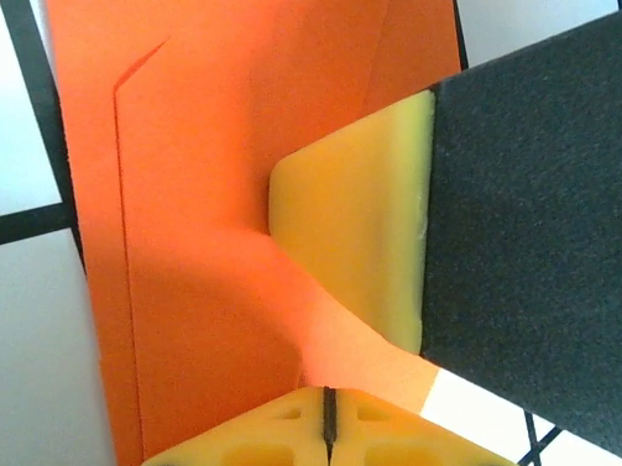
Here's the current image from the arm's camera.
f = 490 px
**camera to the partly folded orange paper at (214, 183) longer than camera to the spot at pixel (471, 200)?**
yes

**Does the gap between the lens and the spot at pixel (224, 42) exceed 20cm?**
no

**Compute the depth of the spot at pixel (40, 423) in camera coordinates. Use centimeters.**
7.2cm

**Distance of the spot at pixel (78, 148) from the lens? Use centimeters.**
7.6cm

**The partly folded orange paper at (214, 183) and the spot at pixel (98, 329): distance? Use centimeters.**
3.1cm

